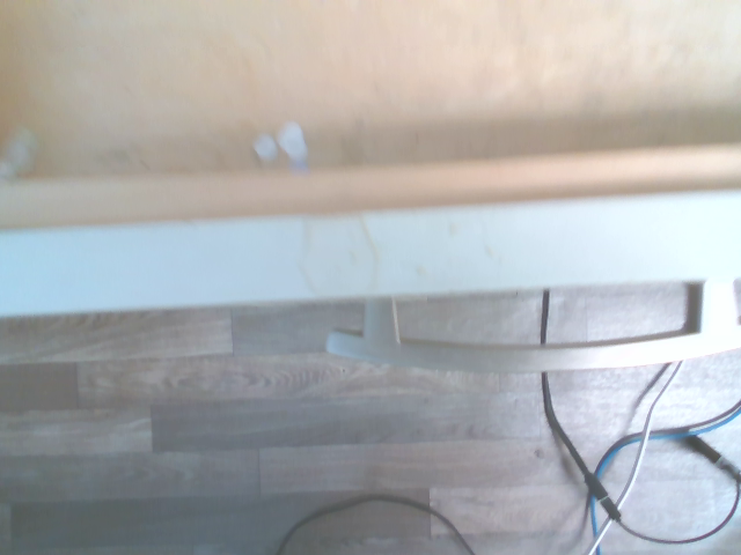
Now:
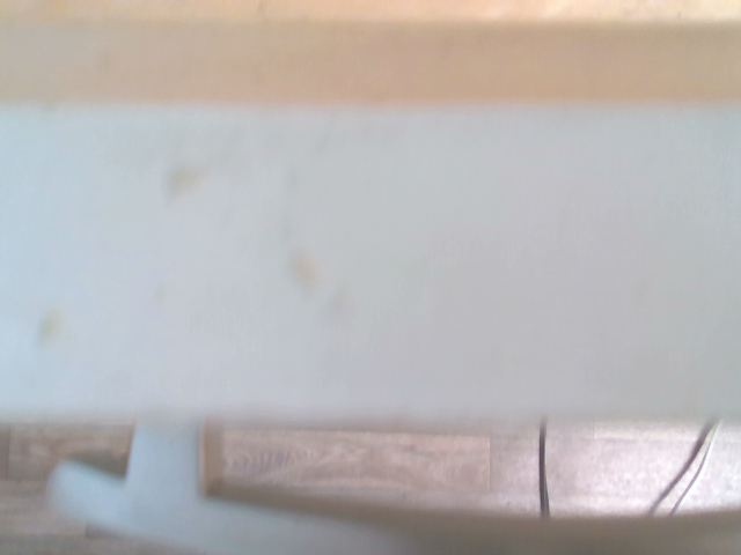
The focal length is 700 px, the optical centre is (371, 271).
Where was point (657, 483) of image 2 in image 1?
[643, 379]
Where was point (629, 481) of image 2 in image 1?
[619, 379]
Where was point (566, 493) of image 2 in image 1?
[565, 392]
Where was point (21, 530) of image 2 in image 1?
[95, 454]
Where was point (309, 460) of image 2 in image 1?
[342, 379]
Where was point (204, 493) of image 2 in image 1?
[394, 342]
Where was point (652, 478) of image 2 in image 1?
[639, 374]
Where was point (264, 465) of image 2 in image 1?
[303, 385]
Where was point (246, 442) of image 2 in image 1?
[285, 366]
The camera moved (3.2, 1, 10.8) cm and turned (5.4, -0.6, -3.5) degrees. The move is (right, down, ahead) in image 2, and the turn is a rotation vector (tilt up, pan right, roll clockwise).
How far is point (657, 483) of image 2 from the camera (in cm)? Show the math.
Match in image 1: (643, 379)
Lens distortion: small
Corrected for the turn = (643, 379) rotated by (-5.4, 0.6, 3.5) degrees = (648, 466)
Shift in y = 466 - 483 = -17 px
Pixels from centre = 466 - 271 = 195 px
Depth = (focal length * move down - pixels from centre * move ahead) / shift = (700 * 1 - 195 * 10.8) / (-17) = (700 - 2106) / (-17) = -1406 / (-17) = 82.7 cm
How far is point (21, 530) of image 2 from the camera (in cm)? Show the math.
Match in image 1: (95, 454)
Lens distortion: small
Corrected for the turn = (95, 454) rotated by (-5.4, 0.6, 3.5) degrees = (83, 508)
Shift in x = 83 - 21 = 62 px
Pixels from centre = 83 - 371 = -288 px
Depth = (focal length * move right - pixels from centre * move ahead) / shift = (700 * 3.2 - (-288) * 10.8) / 62 = (2240 - (-3110.4)) / 62 = 5350.4 / 62 = 86.3 cm
